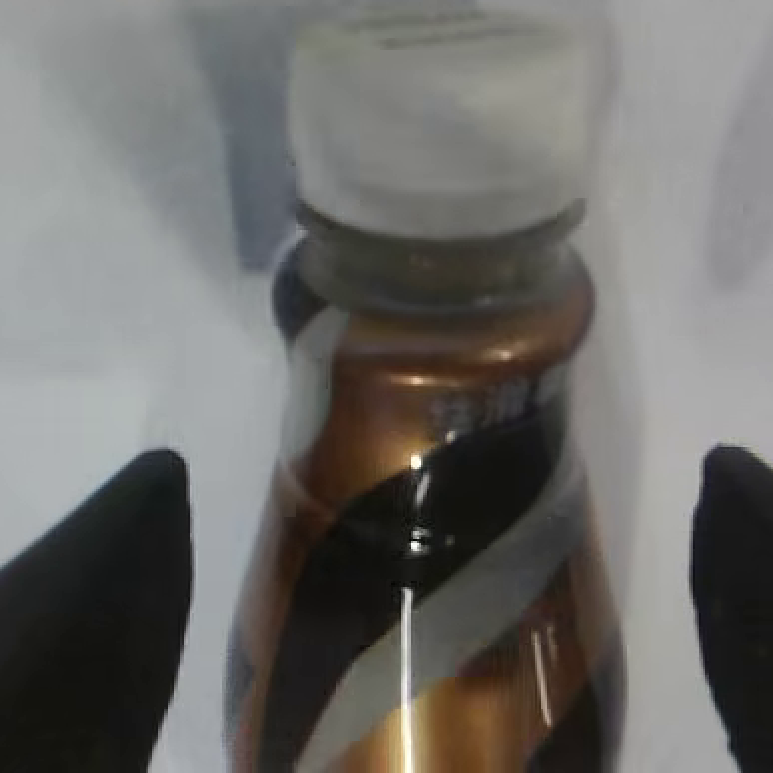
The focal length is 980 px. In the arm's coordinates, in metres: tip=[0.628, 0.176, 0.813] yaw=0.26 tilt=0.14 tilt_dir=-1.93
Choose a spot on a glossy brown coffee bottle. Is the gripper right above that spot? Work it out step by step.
Glossy brown coffee bottle: pixel (426, 628)
Spot straight below the gripper: (443, 520)
Error right in the picture ≈ -0.001 m
Error up in the picture ≈ -0.004 m
Picture right, in the arm's axes = (cos(yaw), sin(yaw)) = (cos(0.26), sin(0.26)) = (0.966, 0.257)
Picture up, in the arm's axes = (-sin(yaw), cos(yaw)) = (-0.257, 0.966)
Move = error right × picture right + error up × picture up = -0.001 × (0.966, 0.257) + (-0.004) × (-0.257, 0.966) = (0.000, -0.004) m
Target = tip + move = (0.628, 0.176) + (0.000, -0.004) = (0.628, 0.172) m
Length of the move = √(0.000² + (-0.004)²) = 0.004 m
Lined up (within 0.02 m)? 0.004 < 0.02, so yes
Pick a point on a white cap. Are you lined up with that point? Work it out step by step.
White cap: pixel (438, 124)
Spot straight below the gripper: (443, 520)
Error right in the picture ≈ -0.002 m
Error up in the picture ≈ 0.052 m
Picture right, in the arm's axes = (cos(yaw), sin(yaw)) = (cos(0.26), sin(0.26)) = (0.966, 0.257)
Picture up, in the arm's axes = (-sin(yaw), cos(yaw)) = (-0.257, 0.966)
Move = error right × picture right + error up × picture up = -0.002 × (0.966, 0.257) + 0.052 × (-0.257, 0.966) = (-0.015, 0.050) m
Target = tip + move = (0.628, 0.176) + (-0.015, 0.050) = (0.613, 0.226) m
Length of the move = √((-0.015)² + 0.050²) = 0.052 m
Lined up (within 0.02 m)? 0.052 ≥ 0.02, so no
